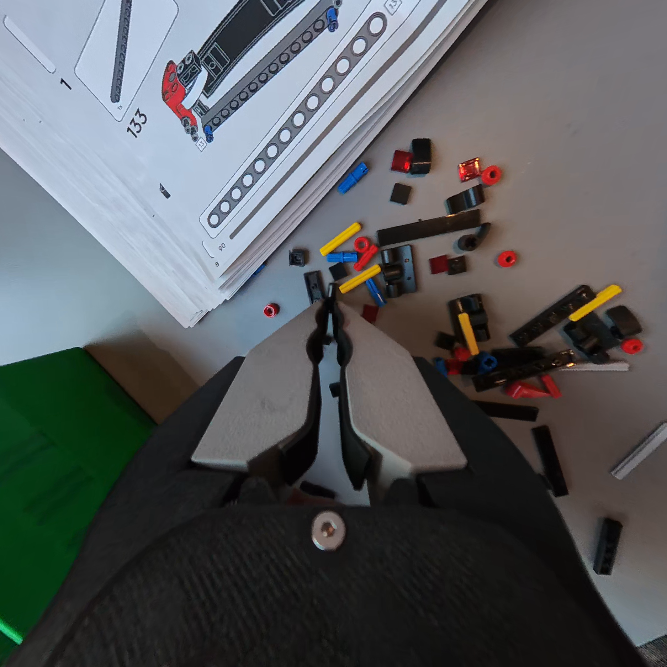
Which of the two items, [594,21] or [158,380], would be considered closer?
[594,21]

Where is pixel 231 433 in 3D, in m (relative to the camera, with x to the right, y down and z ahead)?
(-0.025, 0.024, 0.071)

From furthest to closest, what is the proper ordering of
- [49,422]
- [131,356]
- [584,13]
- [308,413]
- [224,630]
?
[131,356] → [49,422] → [584,13] → [308,413] → [224,630]

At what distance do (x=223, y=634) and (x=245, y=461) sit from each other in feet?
0.092

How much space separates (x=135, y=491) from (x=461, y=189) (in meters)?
0.161

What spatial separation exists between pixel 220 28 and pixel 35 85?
100mm

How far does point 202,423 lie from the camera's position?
73 millimetres

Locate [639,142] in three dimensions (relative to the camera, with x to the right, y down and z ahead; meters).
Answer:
(0.130, -0.081, 0.122)

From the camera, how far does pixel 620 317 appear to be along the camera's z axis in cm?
13.9

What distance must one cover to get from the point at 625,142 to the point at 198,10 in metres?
0.186

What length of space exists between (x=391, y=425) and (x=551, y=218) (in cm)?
13.1

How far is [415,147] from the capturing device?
127mm

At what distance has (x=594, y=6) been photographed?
111mm

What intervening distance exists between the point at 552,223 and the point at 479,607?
0.153 meters

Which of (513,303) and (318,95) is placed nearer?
(318,95)

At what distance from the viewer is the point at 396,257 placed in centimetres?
14.2

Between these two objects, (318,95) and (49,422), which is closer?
(318,95)

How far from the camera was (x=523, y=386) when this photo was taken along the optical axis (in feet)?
0.499

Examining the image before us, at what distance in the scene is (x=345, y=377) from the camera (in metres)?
0.089

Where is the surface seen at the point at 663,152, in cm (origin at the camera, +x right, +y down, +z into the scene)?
(14.0, -7.7, 12.2)

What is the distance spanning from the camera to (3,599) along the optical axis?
9.8cm

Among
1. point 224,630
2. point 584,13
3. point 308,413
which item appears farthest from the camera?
point 584,13

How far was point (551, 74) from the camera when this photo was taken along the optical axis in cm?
11.8
